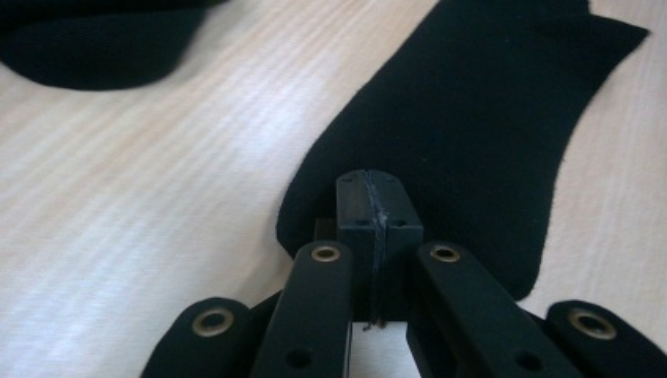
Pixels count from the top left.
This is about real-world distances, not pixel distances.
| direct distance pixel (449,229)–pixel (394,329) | 3 centimetres |
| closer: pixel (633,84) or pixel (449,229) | pixel (449,229) |
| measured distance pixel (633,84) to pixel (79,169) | 24 centimetres |
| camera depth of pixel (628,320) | 11 centimetres |
